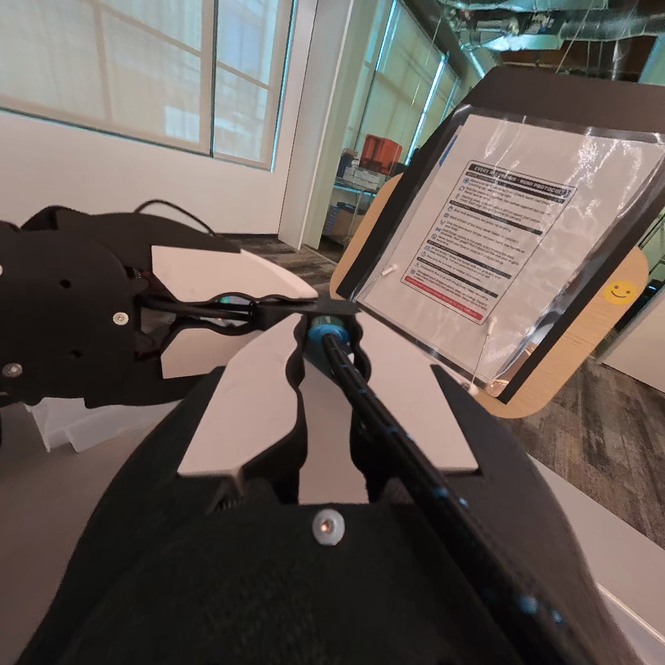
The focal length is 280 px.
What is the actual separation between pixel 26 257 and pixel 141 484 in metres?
0.11

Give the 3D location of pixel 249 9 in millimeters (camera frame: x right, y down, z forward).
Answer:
(-690, -2696, 2331)

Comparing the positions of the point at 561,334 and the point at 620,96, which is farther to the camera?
the point at 620,96

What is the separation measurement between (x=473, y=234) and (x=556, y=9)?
3.91 metres

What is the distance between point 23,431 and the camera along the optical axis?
296mm

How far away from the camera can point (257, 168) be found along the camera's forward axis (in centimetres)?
303.0

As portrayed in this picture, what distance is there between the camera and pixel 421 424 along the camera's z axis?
74 mm

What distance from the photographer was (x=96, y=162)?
6.780 feet

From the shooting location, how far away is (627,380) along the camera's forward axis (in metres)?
2.86

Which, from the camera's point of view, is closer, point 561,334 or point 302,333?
point 302,333

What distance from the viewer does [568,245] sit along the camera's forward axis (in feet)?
1.02

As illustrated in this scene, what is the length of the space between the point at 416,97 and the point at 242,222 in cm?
353.6

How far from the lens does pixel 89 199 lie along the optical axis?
84.13 inches

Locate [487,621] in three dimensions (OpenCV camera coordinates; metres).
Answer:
(0.022, 0.041, 0.040)

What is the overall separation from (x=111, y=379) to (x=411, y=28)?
537.9 cm

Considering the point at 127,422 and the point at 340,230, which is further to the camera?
the point at 340,230

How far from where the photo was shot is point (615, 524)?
1.340ft
